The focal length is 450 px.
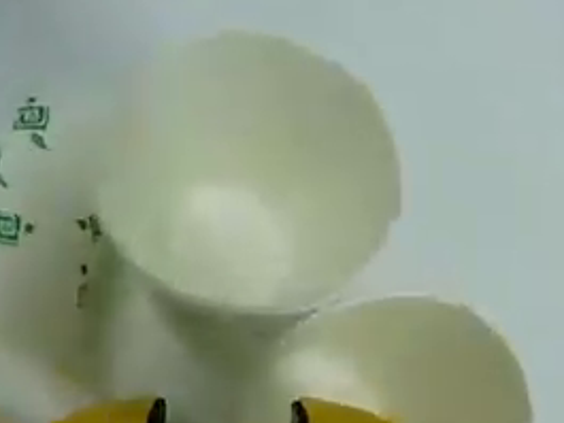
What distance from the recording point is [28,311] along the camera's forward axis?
0.101 metres

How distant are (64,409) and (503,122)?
0.845ft

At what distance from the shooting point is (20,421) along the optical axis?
0.135 meters

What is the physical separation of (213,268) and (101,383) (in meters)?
0.061

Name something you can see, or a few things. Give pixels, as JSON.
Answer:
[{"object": "upright cup", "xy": [243, 181]}]

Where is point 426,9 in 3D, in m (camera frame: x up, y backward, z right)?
(0.126, -0.254, 0.096)

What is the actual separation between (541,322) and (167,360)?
176mm

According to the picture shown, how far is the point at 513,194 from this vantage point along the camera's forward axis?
21.5 cm

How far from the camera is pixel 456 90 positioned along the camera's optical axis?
0.761ft

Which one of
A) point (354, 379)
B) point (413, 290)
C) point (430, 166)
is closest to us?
point (354, 379)

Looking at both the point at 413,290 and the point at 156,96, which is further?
the point at 413,290

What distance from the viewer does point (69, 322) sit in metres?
0.118

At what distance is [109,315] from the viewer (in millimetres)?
157

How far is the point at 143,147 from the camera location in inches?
3.91

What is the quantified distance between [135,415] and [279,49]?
99mm

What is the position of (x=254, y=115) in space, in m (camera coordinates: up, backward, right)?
(0.023, -0.107, -0.007)

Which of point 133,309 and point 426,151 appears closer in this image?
point 133,309

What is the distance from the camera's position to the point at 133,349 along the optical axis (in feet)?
0.508
